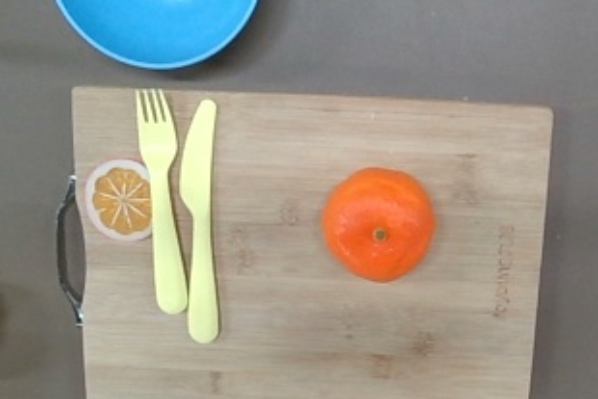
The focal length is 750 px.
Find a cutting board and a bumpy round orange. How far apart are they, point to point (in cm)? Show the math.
Cutting board: at (321, 344), depth ≈ 54.9 cm
Bumpy round orange: at (380, 222), depth ≈ 47.0 cm
Offset in the image plane ≈ 10.1 cm
Depth offset = 54.9 − 47.0 = 7.9 cm
Total distance = √(offset in the image plane² + depth offset²) = √(10.1² + 7.9²) = 12.8 cm
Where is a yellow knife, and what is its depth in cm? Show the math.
Location: (199, 139)
Opposite edges: (198, 108), (200, 342)
Apparent size = √((200 − 198)² + (342 − 108)²) = 234 px
Physical size ≈ 16.8 cm
Distance = focal length × physical size ÷ apparent size = 750 × 16.8 ÷ 234 = 53.8 cm
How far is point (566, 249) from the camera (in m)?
0.55
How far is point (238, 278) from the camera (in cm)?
53.9
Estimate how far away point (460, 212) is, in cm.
53.0
